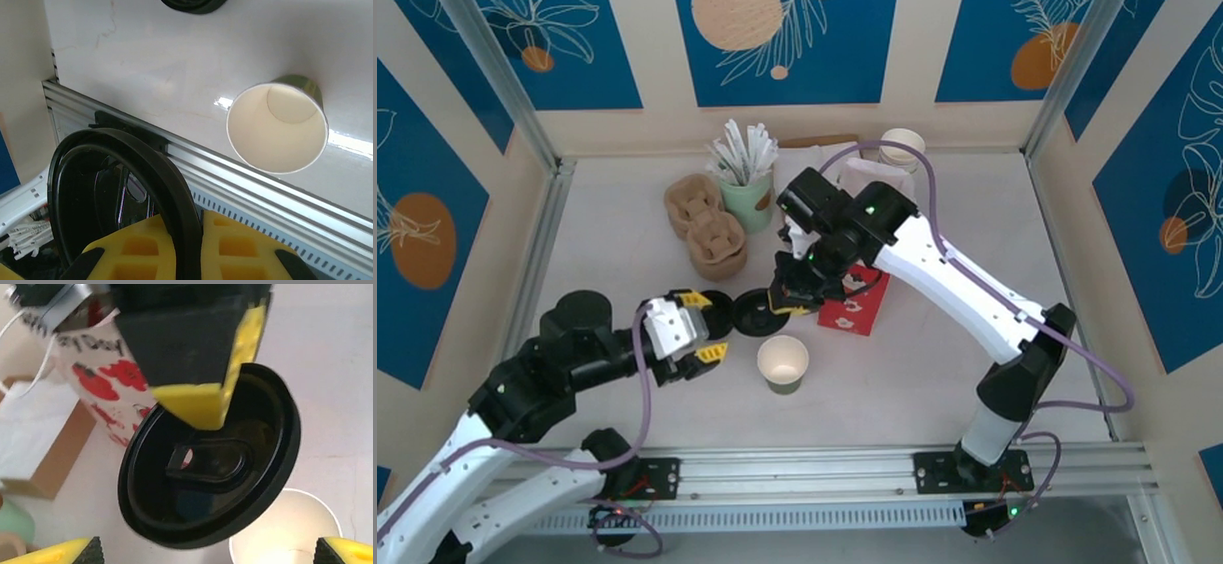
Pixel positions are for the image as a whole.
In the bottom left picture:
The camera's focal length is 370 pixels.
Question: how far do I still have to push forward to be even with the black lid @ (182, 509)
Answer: 6.2 centimeters

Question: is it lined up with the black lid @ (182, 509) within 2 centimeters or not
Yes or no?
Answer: No

